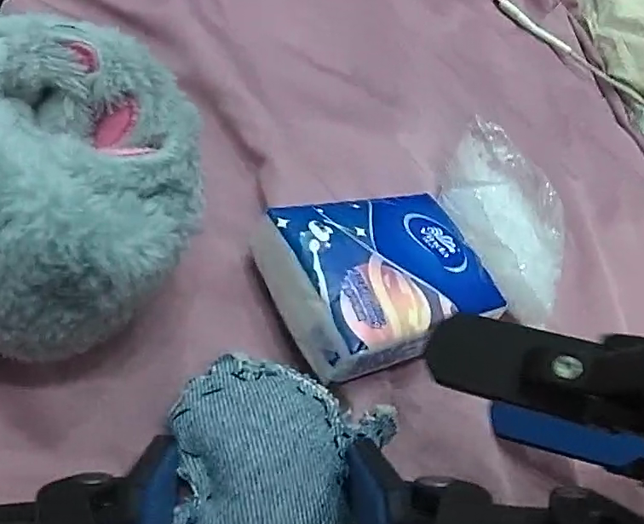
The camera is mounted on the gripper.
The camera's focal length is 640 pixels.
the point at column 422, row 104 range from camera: 30.2 centimeters
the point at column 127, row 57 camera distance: 14.9 centimeters
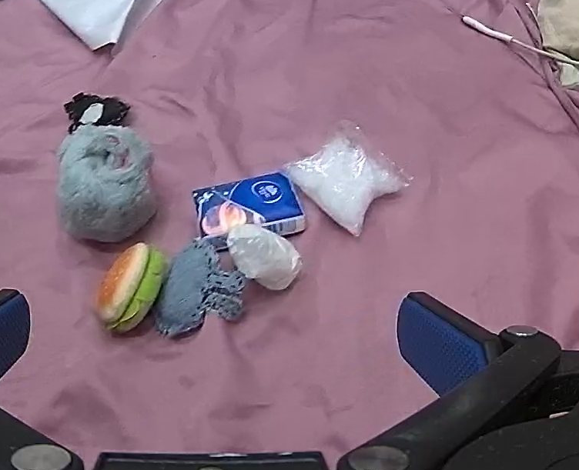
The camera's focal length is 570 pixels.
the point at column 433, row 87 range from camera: 51.2 centimeters
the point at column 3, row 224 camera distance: 45.6 centimeters
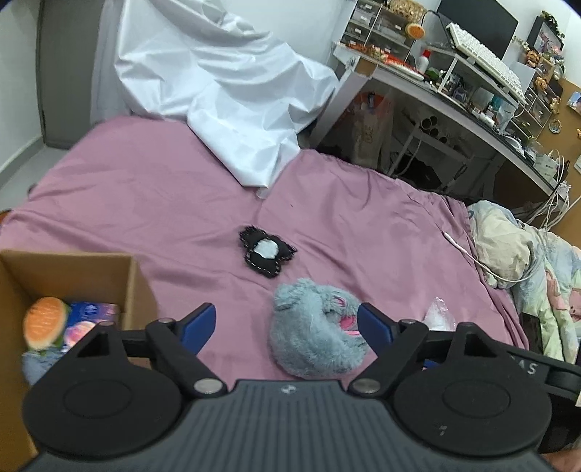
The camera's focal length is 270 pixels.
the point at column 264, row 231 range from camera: 34.0 centimeters
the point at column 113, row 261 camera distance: 17.4 centimeters
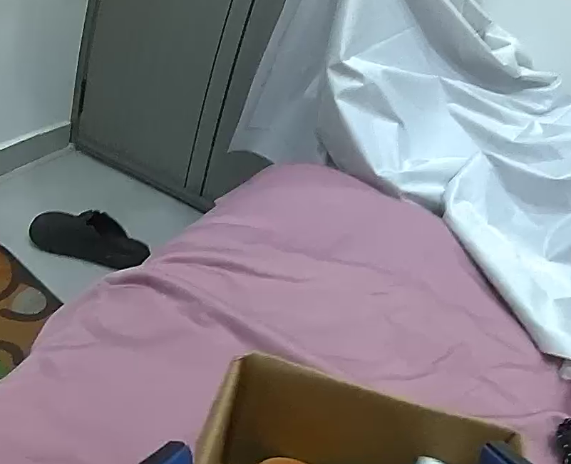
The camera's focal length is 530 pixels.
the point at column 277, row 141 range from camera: 83.0 centimeters
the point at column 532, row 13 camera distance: 91.3 centimeters
